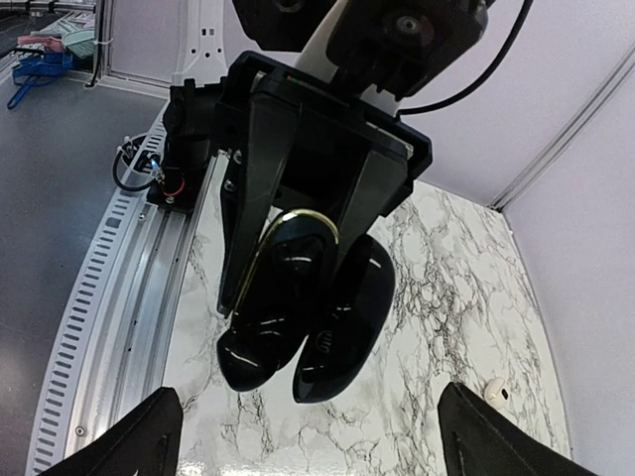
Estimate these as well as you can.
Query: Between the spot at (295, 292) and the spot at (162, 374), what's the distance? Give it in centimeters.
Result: 29.6
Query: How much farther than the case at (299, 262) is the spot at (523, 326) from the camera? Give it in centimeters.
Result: 48.0
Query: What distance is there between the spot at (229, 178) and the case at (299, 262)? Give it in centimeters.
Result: 7.9
